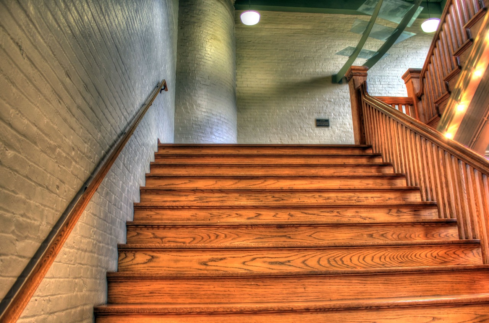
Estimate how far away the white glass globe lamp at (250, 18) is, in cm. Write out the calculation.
Edge pixels: (240, 17), (260, 17)
Physical size ≈ 29.4 cm
Apparent size = 260 - 240 = 20 px
Focal length ≈ 390 px
Distance = focal length * physical size / apparent size = 390 * 29.4 / 20 = 573.3 cm
